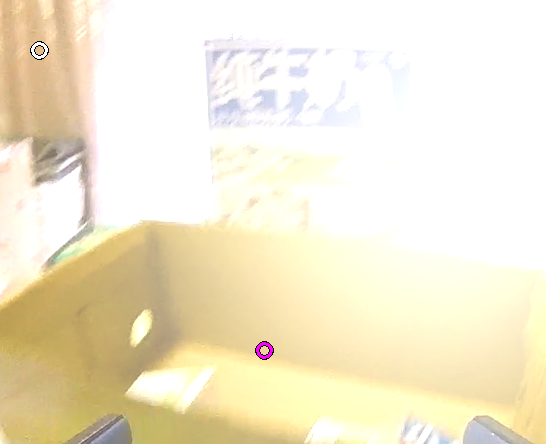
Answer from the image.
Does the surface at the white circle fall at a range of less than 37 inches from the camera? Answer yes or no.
no

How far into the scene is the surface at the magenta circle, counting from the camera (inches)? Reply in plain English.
Approximately 17.9 inches.

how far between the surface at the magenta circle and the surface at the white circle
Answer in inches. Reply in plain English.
roughly 65.0 inches

